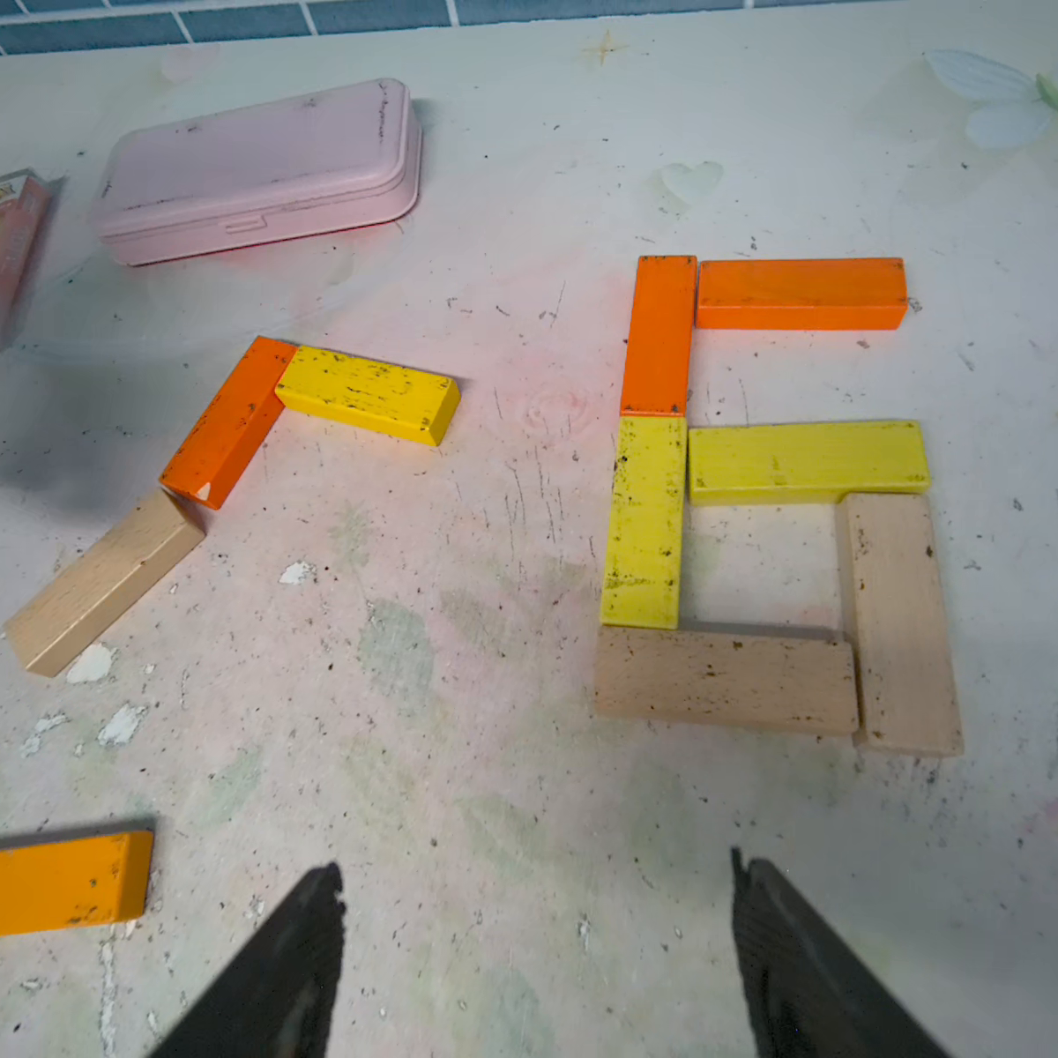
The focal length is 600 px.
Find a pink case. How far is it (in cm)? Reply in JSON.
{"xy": [259, 170], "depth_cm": 34.6}
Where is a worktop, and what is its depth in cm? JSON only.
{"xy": [493, 733], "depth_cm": 23.2}
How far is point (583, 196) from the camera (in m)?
0.340
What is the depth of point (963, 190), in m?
0.298
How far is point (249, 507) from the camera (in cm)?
29.4
